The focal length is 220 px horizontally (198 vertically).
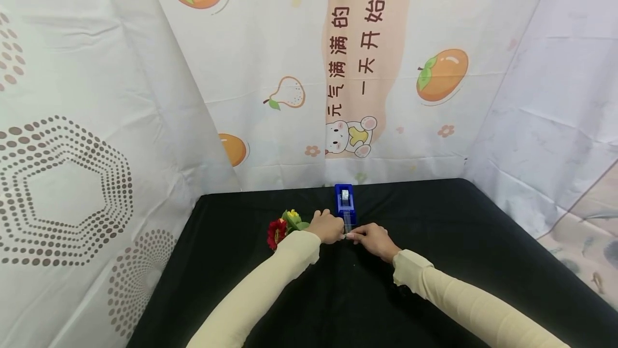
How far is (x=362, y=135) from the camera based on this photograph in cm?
72.1

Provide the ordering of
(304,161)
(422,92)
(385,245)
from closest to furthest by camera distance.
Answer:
(385,245), (422,92), (304,161)

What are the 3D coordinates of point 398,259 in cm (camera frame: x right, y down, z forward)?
(18.9, 19.4, 45.4)

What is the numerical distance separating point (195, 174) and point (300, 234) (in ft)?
1.703

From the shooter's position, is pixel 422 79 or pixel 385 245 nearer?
pixel 385 245

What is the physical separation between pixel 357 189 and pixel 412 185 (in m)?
0.217

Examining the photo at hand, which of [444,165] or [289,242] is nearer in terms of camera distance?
[289,242]

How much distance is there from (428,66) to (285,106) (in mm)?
405

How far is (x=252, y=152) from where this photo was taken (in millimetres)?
766

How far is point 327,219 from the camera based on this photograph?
556 mm

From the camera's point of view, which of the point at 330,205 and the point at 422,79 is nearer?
the point at 422,79

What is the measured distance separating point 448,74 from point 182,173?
0.877m

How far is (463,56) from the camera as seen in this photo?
23.36 inches

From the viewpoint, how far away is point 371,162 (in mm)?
795

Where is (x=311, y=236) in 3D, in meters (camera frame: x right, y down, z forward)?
(0.014, 0.142, 0.457)

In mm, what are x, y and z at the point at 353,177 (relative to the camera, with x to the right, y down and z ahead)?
(184, 15, 850)

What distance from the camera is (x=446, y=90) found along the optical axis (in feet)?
2.119

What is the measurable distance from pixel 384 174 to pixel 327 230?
0.429m

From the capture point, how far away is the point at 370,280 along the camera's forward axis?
0.554m

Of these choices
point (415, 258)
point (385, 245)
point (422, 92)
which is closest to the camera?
point (415, 258)

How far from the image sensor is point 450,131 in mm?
727

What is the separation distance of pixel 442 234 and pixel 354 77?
1.801 feet

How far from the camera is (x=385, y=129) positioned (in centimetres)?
69.8
